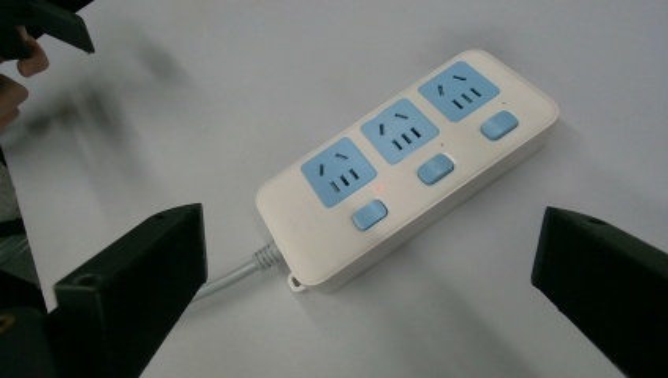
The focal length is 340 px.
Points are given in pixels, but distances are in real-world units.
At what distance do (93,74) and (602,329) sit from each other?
44.7 centimetres

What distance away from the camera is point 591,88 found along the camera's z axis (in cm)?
20.8

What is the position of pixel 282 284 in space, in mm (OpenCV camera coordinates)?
(-30, 57, 206)

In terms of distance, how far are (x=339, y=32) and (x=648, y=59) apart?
0.687 ft

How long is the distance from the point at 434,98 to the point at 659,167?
0.122 metres

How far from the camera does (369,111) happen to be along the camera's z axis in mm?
244

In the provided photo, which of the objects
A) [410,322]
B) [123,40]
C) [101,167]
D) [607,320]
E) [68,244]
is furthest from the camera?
[123,40]

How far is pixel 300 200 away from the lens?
19.3 centimetres

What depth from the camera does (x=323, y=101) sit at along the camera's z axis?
25.9 cm

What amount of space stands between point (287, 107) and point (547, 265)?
0.711ft

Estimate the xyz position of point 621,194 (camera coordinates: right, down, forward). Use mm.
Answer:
(152, 3, 179)

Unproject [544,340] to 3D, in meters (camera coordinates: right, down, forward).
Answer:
(0.099, 0.072, 0.160)

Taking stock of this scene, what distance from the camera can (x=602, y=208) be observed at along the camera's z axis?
0.178 meters

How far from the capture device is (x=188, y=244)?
0.083 meters

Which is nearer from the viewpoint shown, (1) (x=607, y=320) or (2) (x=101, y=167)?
(1) (x=607, y=320)

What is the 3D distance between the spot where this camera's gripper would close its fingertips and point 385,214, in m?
0.067

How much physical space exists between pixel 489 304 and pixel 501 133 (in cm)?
8.9

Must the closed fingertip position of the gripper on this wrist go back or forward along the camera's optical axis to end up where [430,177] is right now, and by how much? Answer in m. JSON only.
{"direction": "forward", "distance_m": 0.065}

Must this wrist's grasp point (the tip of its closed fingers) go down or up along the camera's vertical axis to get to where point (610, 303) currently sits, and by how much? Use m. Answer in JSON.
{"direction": "down", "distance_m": 0.017}

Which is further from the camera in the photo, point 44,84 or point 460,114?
point 44,84

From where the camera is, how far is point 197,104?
0.966 feet

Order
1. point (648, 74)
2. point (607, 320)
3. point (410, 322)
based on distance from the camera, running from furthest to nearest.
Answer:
1. point (648, 74)
2. point (410, 322)
3. point (607, 320)

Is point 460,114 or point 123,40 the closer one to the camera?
point 460,114

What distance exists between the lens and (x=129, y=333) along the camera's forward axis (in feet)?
0.208

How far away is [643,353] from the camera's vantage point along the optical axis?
0.065 meters

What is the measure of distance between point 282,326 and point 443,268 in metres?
0.096

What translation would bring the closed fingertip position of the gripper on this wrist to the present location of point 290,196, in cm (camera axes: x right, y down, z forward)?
(-3.3, -0.2, 8.3)
